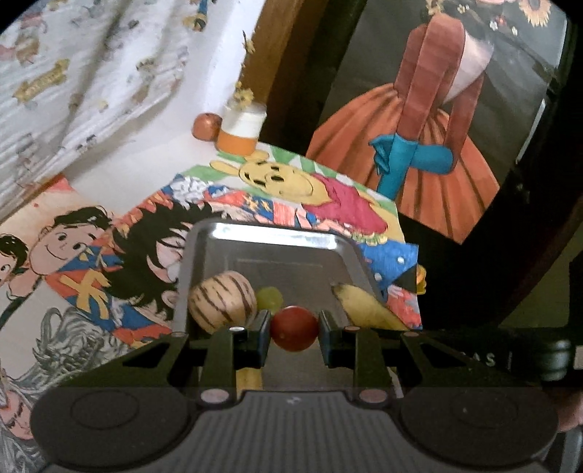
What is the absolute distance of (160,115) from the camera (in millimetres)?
413

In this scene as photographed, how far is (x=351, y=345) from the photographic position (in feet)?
0.339

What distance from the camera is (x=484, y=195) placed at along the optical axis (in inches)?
26.90

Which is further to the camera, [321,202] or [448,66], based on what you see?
[448,66]

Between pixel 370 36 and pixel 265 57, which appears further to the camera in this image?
pixel 370 36

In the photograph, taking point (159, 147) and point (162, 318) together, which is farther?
point (159, 147)

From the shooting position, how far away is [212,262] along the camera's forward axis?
0.268m

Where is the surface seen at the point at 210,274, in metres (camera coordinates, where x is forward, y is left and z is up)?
(0.254, 0.081, -0.022)

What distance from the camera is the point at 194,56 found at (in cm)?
39.9

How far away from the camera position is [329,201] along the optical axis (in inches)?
18.03

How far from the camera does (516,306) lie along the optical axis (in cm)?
57.9

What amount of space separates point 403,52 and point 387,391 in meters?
0.792

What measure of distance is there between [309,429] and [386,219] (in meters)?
0.488

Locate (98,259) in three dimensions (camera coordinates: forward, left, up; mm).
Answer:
(213, 190, -7)

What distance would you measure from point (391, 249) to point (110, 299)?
342 millimetres

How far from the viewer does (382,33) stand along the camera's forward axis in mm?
517

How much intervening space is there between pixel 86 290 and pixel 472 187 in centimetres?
91.4

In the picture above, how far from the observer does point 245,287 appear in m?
0.199

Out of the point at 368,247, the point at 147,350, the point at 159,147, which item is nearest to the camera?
the point at 147,350

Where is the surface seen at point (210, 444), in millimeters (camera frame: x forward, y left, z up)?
(42, 17, -38)

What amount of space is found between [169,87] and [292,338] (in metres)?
0.450

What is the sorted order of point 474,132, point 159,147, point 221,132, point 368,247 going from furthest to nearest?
point 474,132, point 221,132, point 159,147, point 368,247

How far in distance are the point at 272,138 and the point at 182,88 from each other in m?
0.317
